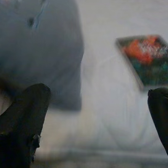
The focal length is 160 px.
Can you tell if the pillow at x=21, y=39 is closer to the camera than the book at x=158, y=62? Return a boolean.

True

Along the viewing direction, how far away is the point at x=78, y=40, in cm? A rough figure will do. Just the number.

28

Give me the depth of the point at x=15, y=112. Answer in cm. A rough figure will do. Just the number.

7

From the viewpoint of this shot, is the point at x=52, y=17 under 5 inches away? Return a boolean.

False

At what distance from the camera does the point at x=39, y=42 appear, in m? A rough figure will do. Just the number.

0.23

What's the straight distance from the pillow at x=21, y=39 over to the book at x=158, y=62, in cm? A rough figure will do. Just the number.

34

